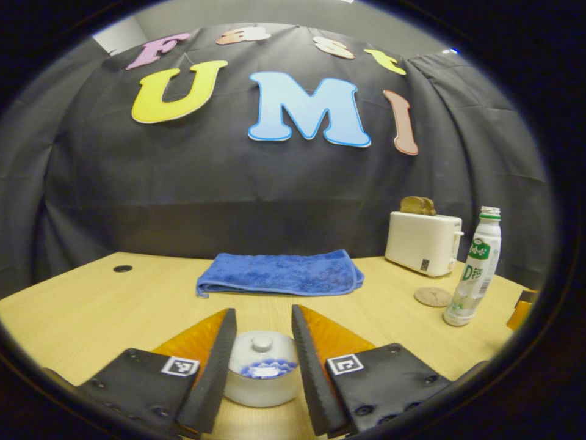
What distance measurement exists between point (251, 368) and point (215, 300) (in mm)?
257

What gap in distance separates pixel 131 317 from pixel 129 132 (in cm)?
62.8

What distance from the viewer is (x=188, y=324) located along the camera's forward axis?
8.69 inches

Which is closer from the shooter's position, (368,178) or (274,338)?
(274,338)

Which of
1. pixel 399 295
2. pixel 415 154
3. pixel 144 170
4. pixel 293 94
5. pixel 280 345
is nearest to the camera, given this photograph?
pixel 280 345

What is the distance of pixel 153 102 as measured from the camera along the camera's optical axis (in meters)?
0.415

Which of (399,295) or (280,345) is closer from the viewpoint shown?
(280,345)

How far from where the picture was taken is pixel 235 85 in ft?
1.560

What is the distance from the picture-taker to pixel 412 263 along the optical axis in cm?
46.8

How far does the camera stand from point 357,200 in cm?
58.2

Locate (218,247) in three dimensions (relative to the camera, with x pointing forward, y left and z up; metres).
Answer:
(0.537, 0.216, -0.093)

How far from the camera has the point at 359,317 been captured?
27.3cm

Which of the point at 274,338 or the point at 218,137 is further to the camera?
the point at 218,137

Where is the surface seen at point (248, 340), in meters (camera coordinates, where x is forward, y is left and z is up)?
(0.115, 0.029, -0.101)

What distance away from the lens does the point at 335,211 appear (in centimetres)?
57.5

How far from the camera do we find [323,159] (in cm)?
54.9

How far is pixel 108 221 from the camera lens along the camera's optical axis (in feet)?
1.465

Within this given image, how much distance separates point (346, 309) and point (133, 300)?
0.394 metres

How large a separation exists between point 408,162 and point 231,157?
624mm

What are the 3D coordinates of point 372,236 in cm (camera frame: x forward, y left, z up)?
(61.2, -26.9, -6.0)

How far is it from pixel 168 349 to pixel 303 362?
0.227 feet

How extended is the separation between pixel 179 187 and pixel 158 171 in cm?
9.7

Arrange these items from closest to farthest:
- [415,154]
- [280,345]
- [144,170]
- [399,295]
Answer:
[280,345] < [399,295] < [144,170] < [415,154]
